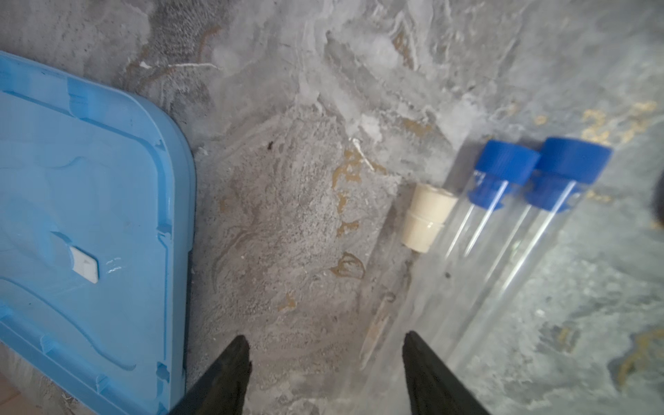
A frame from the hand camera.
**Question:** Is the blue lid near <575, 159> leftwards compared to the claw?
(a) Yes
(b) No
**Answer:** b

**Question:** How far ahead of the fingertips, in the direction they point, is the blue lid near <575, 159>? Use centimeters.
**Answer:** 0.6 centimetres

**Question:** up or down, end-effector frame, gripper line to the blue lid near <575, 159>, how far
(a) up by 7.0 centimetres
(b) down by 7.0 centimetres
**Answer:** a

